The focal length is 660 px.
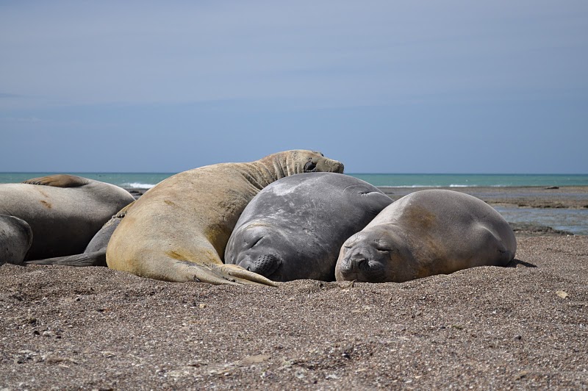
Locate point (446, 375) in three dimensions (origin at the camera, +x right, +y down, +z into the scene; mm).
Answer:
(736, 867, 3195)

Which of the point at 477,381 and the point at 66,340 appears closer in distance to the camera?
the point at 477,381

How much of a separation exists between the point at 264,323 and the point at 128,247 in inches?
104

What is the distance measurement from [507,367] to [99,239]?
594 centimetres

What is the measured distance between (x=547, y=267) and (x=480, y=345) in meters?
3.64

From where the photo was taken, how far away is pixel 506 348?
371 cm

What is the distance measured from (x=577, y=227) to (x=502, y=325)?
11354mm

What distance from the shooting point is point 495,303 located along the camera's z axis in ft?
15.8

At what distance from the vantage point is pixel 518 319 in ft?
14.4

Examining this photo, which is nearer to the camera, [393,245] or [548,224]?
[393,245]

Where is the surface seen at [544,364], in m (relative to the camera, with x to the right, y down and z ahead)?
(1.28, 0.86, 3.38)

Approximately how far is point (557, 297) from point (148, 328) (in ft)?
10.1

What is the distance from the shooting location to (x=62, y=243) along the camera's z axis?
8.41 metres

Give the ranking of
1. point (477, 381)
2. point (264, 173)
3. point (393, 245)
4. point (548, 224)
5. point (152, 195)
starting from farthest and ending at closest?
point (548, 224) > point (264, 173) > point (152, 195) > point (393, 245) > point (477, 381)

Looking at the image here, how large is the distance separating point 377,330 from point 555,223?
12790 mm

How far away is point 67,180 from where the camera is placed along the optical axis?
9344mm

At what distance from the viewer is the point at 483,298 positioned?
16.3ft

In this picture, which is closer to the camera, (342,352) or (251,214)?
(342,352)

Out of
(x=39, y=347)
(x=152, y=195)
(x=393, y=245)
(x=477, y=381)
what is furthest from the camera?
(x=152, y=195)

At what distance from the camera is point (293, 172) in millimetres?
8719

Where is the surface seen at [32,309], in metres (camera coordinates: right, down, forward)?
(-1.82, 0.79, 4.61)

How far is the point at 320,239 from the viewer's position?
6.55m

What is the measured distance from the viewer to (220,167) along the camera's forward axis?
8.31 m
